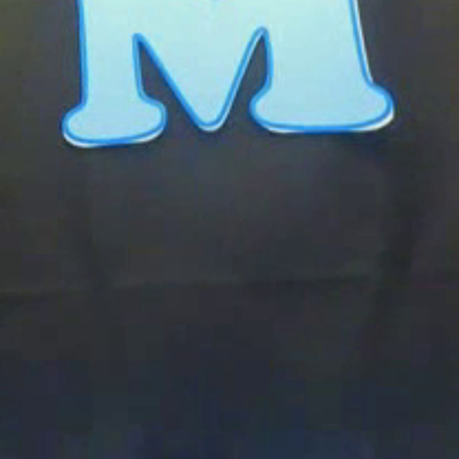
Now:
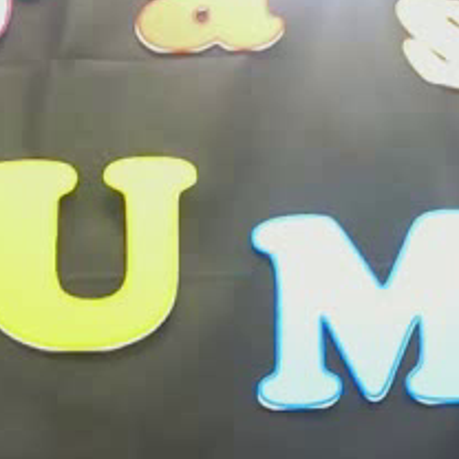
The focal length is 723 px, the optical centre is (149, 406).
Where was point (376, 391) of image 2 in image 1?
[211, 119]
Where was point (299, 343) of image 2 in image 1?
[109, 67]
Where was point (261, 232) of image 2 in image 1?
out of view
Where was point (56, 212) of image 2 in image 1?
out of view
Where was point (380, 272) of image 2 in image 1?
out of view
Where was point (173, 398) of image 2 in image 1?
out of view
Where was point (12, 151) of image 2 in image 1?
out of view
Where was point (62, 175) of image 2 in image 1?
out of view
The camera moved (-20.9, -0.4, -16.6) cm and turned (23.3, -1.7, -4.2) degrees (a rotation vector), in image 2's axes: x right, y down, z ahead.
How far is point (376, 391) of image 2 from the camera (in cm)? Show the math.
Same point in image 1: (211, 119)
Lens distortion: too large to triangulate
Depth by eye ≈ 95.9 cm
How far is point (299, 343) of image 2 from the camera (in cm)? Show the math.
Same point in image 1: (109, 67)
Lens distortion: too large to triangulate
Depth by eye ≈ 97.3 cm
